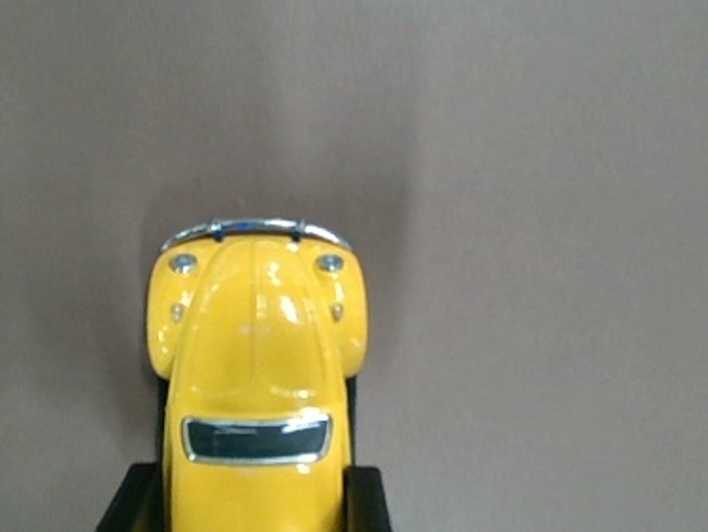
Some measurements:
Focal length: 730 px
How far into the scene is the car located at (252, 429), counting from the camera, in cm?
The car located at (252, 429) lies at roughly 13.9 centimeters from the camera.
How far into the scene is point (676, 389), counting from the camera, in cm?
Point (676, 389) lies at roughly 18.1 centimeters from the camera.
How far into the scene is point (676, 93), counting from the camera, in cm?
Point (676, 93) lies at roughly 16.9 centimeters from the camera.
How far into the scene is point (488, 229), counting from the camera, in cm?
Point (488, 229) lies at roughly 16.8 centimeters from the camera.
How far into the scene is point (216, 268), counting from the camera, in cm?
Point (216, 268) lies at roughly 14.4 centimeters from the camera.
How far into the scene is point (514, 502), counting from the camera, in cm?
Point (514, 502) lies at roughly 18.0 centimeters from the camera.
